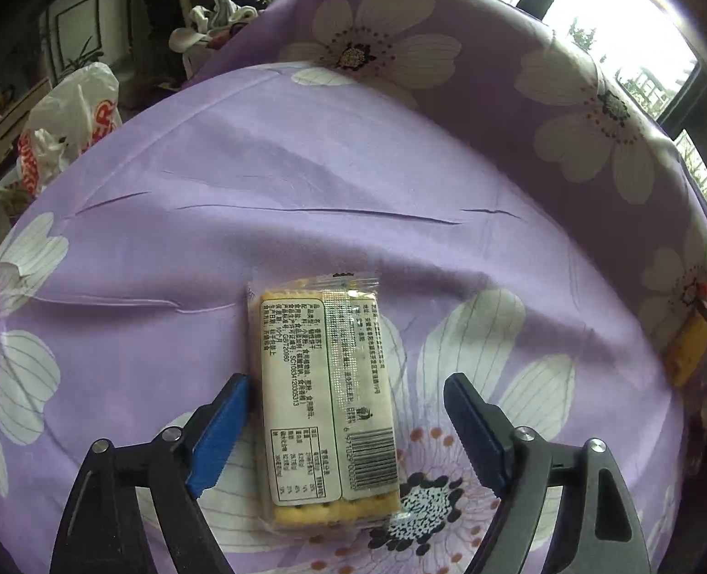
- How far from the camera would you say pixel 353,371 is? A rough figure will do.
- The distance between the lens and pixel 353,371 is 0.11 m.
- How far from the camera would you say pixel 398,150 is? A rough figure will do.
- The distance between the lens and pixel 398,150 is 0.20 m.
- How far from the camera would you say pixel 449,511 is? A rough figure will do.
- The distance between the lens and pixel 449,511 is 0.10 m.
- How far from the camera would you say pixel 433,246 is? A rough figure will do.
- The distance between the lens and pixel 433,246 is 0.16 m.
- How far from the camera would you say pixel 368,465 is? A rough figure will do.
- The distance between the lens and pixel 368,465 is 0.09 m.
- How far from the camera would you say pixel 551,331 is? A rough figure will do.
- The distance between the lens and pixel 551,331 is 0.15 m.
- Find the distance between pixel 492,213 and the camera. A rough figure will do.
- Looking through the camera, pixel 492,213 is about 0.20 m away.
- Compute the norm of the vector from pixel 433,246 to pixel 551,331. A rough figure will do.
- The estimated distance from pixel 551,331 to pixel 433,246 is 0.10 m.
